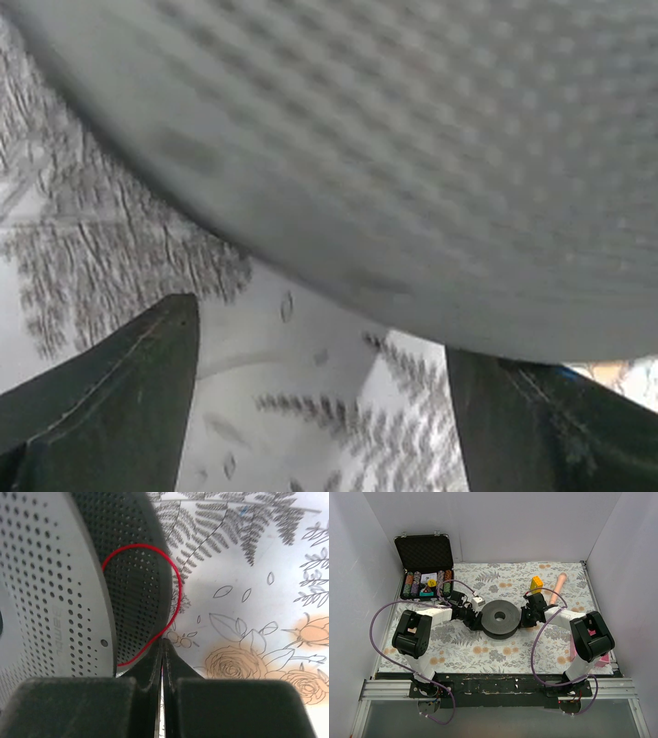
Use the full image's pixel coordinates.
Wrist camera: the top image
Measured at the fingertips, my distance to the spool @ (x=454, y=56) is 7.2 centimeters.
